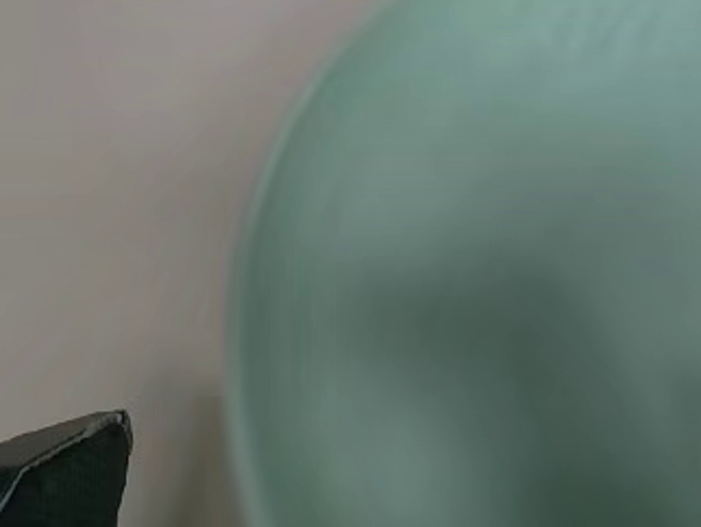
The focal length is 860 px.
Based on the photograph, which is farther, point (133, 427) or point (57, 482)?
point (133, 427)

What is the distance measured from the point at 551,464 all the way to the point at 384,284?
3.9 cm

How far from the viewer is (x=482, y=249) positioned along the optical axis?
14.4cm

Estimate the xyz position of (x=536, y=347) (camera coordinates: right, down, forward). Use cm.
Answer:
(2.9, 1.3, 13.2)

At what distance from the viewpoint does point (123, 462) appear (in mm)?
97

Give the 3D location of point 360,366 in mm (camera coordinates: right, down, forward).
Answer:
(1, 16, 130)

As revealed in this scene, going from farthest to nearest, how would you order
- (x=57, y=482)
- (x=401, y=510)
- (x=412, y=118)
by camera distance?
(x=412, y=118)
(x=401, y=510)
(x=57, y=482)

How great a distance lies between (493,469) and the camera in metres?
0.12

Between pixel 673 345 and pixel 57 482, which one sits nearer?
pixel 57 482

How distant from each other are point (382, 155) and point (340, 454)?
0.06 m

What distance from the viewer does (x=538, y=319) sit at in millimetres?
135

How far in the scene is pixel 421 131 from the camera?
0.520 feet

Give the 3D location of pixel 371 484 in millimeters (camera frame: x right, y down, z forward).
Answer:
(3, 31, 119)

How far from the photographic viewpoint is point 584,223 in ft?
0.48

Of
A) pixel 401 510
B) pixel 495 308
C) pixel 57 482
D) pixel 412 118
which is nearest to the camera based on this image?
pixel 57 482

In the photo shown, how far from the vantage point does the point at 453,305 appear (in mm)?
137

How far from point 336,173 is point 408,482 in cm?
5.6

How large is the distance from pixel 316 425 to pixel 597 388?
1.66 inches

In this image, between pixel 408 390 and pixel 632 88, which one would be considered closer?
pixel 408 390

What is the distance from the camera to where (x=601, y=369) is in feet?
0.42

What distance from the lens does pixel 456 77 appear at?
0.17 meters

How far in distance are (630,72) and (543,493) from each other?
8.9 cm
